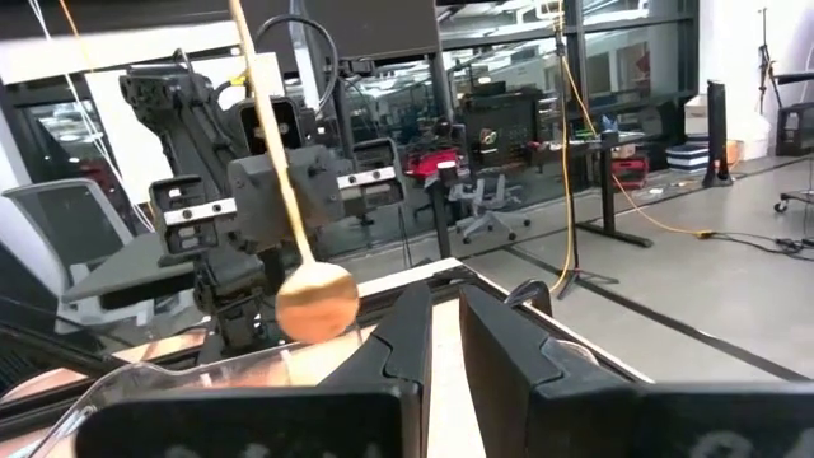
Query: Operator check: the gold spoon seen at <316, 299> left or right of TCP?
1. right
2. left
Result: 2
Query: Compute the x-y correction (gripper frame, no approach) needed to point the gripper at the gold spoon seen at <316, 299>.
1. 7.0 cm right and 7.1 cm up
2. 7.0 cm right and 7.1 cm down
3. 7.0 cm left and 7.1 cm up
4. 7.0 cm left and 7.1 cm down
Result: 4
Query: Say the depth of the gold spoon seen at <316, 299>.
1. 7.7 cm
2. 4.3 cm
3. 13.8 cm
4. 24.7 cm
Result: 4
